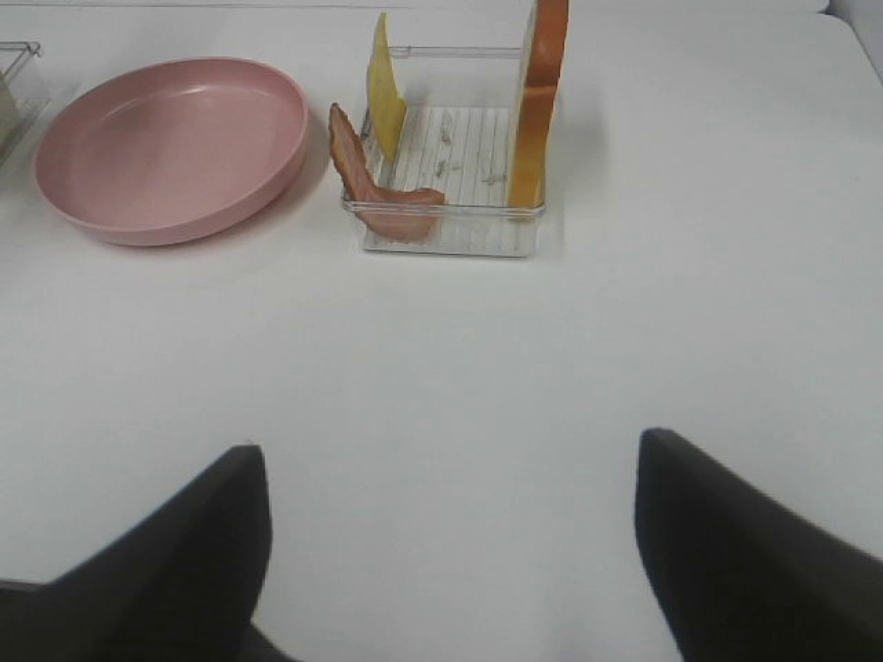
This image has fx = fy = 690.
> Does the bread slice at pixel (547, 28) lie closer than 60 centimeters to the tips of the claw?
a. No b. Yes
b
